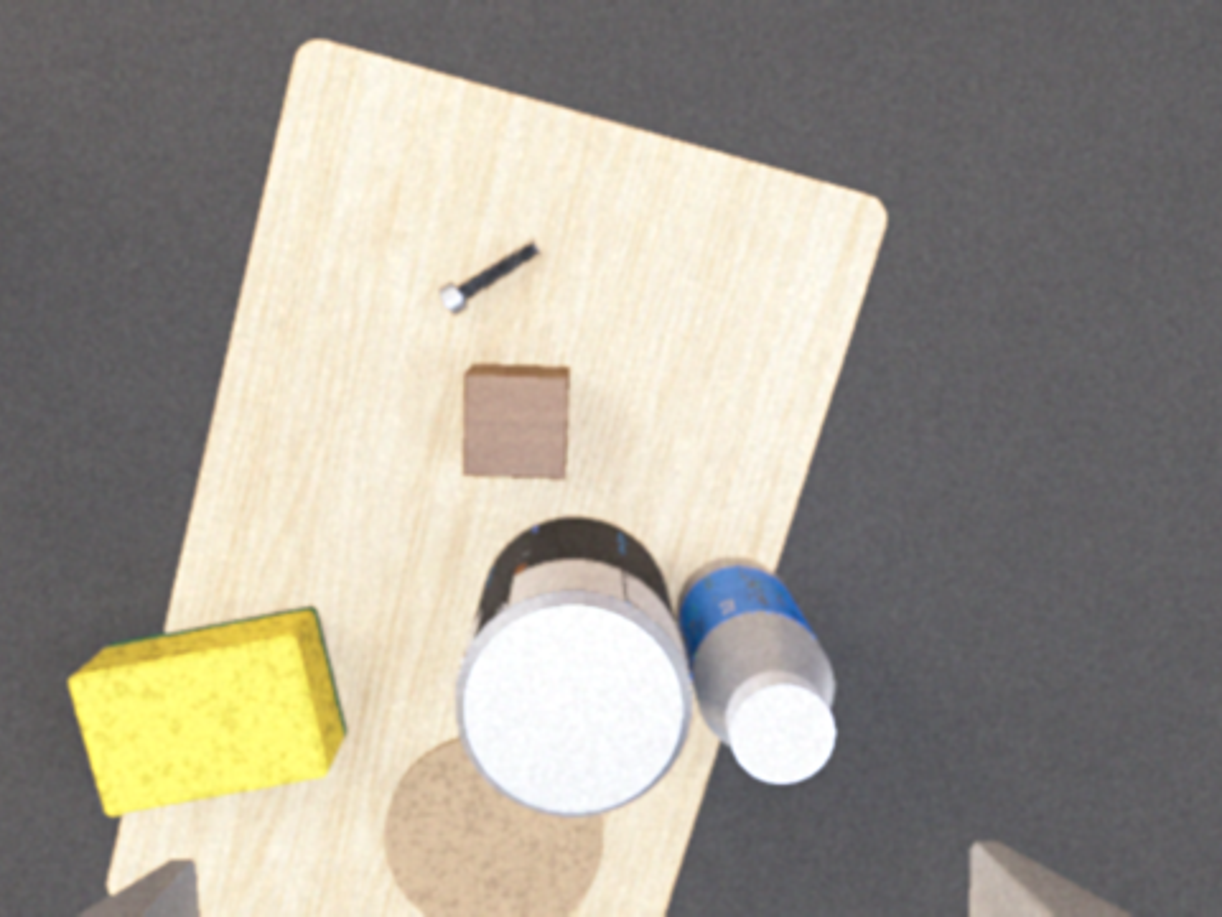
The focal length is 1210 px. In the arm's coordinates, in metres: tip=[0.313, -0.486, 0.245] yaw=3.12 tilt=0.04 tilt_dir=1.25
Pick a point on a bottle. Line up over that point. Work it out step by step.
Bottle: at (757, 668)
Where the gripper would land: (582, 459)
Error right in the picture ≈ 0.053 m
Error up in the picture ≈ -0.048 m
Picture right, in the arm's axes = (cos(yaw), sin(yaw)) = (cos(3.12), sin(3.12)) = (-1.000, 0.022)
Picture up, in the arm's axes = (-sin(yaw), cos(yaw)) = (-0.022, -1.000)
Move = error right · picture right + error up · picture up = 0.053 · (-1.000, 0.022) + (-0.048) · (-0.022, -1.000) = (-0.052, 0.049) m
Target = tip + move = (0.313, -0.486) + (-0.052, 0.049) = (0.261, -0.437) m
Length of the move = √((-0.052)² + 0.049²) = 0.071 m
Already lined up (within 0.02 m)? 0.071 ≥ 0.02, so no
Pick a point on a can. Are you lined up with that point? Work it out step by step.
Can: at (574, 671)
Where the gripper would land: (582, 459)
Error right in the picture ≈ -0.004 m
Error up in the picture ≈ -0.045 m
Picture right, in the arm's axes = (cos(yaw), sin(yaw)) = (cos(3.12), sin(3.12)) = (-1.000, 0.022)
Picture up, in the arm's axes = (-sin(yaw), cos(yaw)) = (-0.022, -1.000)
Move = error right · picture right + error up · picture up = -0.004 · (-1.000, 0.022) + (-0.045) · (-0.022, -1.000) = (0.005, 0.045) m
Target = tip + move = (0.313, -0.486) + (0.005, 0.045) = (0.318, -0.441) m
Length of the move = √(0.005² + 0.045²) = 0.045 m
Lined up (within 0.02 m)? 0.045 ≥ 0.02, so no
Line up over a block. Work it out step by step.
Block: at (515, 421)
Where the gripper would land: (582, 459)
Error right in the picture ≈ -0.023 m
Error up in the picture ≈ 0.020 m
Picture right, in the arm's axes = (cos(yaw), sin(yaw)) = (cos(3.12), sin(3.12)) = (-1.000, 0.022)
Picture up, in the arm's axes = (-sin(yaw), cos(yaw)) = (-0.022, -1.000)
Move = error right · picture right + error up · picture up = -0.023 · (-1.000, 0.022) + 0.020 · (-0.022, -1.000) = (0.023, -0.021) m
Target = tip + move = (0.313, -0.486) + (0.023, -0.021) = (0.336, -0.507) m
Length of the move = √(0.023² + (-0.021)²) = 0.031 m
Already lined up (within 0.02 m)? 0.031 ≥ 0.02, so no
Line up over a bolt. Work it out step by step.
Bolt: at (484, 278)
Where the gripper would land: (582, 459)
Error right in the picture ≈ -0.035 m
Error up in the picture ≈ 0.070 m
Picture right, in the arm's axes = (cos(yaw), sin(yaw)) = (cos(3.12), sin(3.12)) = (-1.000, 0.022)
Picture up, in the arm's axes = (-sin(yaw), cos(yaw)) = (-0.022, -1.000)
Move = error right · picture right + error up · picture up = -0.035 · (-1.000, 0.022) + 0.070 · (-0.022, -1.000) = (0.033, -0.071) m
Target = tip + move = (0.313, -0.486) + (0.033, -0.071) = (0.346, -0.557) m
Length of the move = √(0.033² + (-0.071)²) = 0.078 m
Already lined up (within 0.02 m)? 0.078 ≥ 0.02, so no
